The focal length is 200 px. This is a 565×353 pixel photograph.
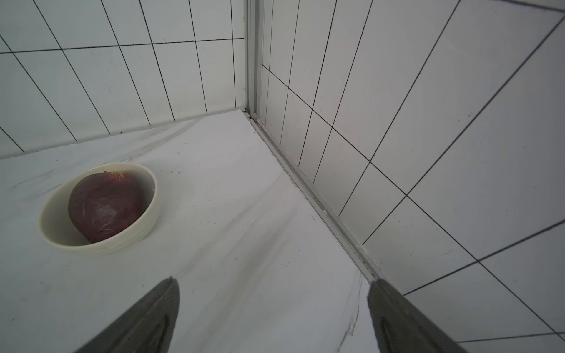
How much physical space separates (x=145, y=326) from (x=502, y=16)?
281 mm

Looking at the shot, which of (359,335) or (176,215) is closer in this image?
(359,335)

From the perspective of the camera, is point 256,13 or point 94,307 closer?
point 94,307

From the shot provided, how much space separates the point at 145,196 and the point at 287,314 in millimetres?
221

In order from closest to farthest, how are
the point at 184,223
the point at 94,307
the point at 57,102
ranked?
the point at 94,307, the point at 184,223, the point at 57,102

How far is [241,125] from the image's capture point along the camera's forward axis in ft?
1.542

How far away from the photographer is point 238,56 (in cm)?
44.3

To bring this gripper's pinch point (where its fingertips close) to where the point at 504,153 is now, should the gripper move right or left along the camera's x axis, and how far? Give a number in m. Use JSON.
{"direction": "right", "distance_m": 0.191}

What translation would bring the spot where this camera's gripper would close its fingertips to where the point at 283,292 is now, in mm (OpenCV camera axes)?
(9, 81, 147)

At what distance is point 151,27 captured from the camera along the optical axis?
0.346 m

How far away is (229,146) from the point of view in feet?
1.357

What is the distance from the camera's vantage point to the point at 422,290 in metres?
0.262

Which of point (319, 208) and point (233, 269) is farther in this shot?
point (319, 208)

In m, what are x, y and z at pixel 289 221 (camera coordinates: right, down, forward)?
(0.022, 0.065, 0.309)

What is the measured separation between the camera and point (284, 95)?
0.422 meters

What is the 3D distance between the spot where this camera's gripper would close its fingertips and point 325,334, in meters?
0.176

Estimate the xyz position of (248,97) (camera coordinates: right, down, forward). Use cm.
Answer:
(-6.8, -19.0, 50.8)

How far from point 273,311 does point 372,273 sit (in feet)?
0.521

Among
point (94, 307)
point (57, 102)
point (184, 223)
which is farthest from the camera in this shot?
point (57, 102)

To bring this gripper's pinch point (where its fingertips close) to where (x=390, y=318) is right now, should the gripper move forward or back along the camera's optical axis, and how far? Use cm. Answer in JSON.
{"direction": "back", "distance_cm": 1.7}

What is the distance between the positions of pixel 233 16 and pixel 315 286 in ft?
1.549

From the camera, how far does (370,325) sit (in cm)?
22.9

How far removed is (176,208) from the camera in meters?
0.302

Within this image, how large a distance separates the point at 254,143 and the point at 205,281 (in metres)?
0.267

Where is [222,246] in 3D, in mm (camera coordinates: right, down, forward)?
(-73, 89, 271)

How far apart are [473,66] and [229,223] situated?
0.310 m

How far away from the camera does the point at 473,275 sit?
0.684ft
